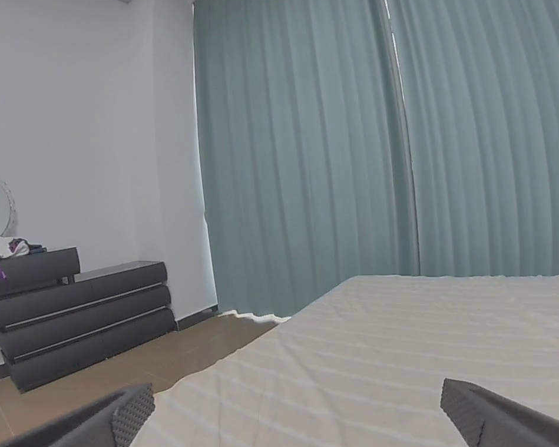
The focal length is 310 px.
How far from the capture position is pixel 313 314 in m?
1.14

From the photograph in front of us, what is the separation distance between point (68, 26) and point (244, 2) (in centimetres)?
141.9

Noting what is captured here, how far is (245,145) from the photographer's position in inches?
90.19

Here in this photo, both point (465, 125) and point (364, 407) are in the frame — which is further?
point (465, 125)

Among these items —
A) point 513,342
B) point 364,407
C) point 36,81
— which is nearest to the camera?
point 364,407

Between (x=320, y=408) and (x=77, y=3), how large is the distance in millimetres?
3103

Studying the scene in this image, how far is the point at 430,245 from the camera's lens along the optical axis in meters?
1.64

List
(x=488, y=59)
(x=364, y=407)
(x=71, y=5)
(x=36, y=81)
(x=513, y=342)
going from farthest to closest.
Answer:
(x=71, y=5), (x=36, y=81), (x=488, y=59), (x=513, y=342), (x=364, y=407)

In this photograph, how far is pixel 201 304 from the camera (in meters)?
2.46

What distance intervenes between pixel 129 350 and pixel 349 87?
2.25 meters

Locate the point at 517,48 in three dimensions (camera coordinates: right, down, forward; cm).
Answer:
(129.0, -98.2, 126.2)

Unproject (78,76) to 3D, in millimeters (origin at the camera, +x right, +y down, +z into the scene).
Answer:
(-1549, -1138, 1988)

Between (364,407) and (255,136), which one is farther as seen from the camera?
(255,136)

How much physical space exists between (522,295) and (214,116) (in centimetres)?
237.7

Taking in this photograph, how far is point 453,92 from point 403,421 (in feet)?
5.52

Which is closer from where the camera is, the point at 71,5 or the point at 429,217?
the point at 429,217

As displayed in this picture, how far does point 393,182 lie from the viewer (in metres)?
1.73

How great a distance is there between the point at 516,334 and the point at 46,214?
2518 mm

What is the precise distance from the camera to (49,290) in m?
1.50

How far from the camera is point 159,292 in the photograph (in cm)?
214.3

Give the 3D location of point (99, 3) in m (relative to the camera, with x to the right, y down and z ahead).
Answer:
(-1.557, -1.894, 2.084)

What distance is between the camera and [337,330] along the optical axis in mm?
948

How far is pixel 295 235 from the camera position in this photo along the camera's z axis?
2135mm
